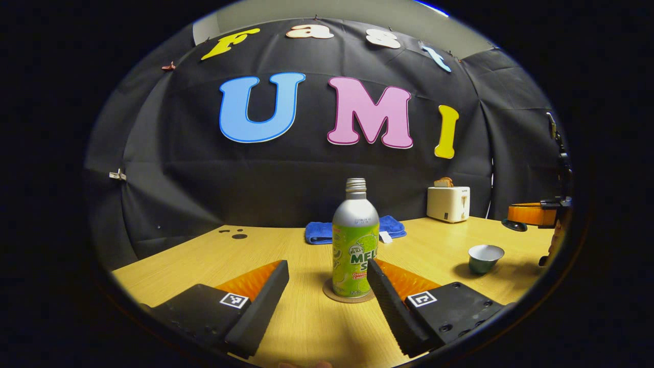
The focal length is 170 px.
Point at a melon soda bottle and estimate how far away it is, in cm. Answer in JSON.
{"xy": [355, 245], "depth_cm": 15.9}
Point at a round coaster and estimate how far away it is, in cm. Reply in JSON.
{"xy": [348, 296], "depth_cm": 16.5}
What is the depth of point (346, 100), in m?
0.46
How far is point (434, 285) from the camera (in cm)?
7.5
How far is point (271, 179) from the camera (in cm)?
48.9
